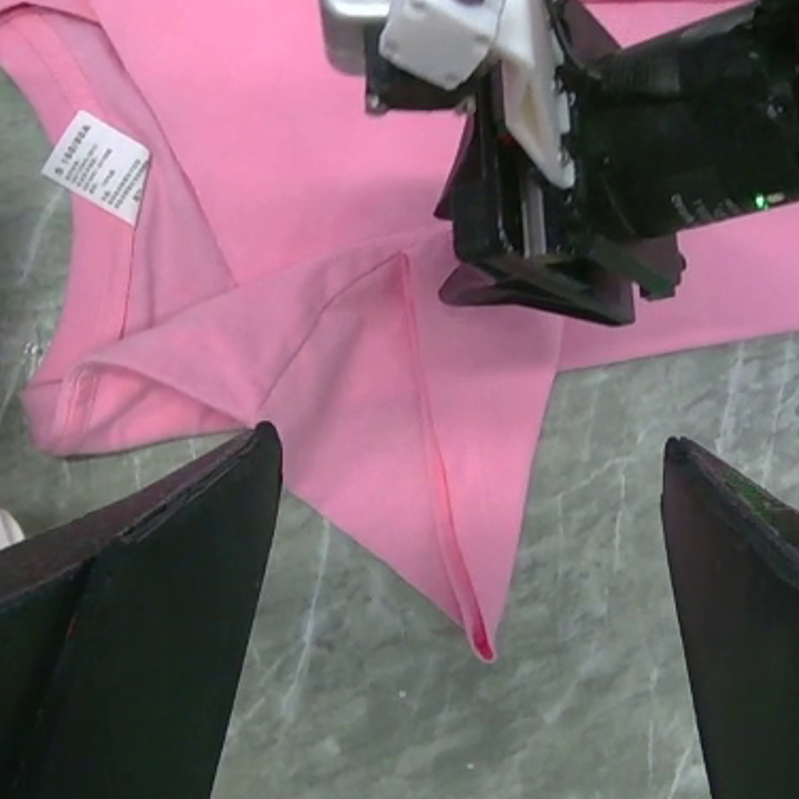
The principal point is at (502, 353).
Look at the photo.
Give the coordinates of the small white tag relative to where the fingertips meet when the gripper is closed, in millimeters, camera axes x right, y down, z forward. (-158, -95, 184)
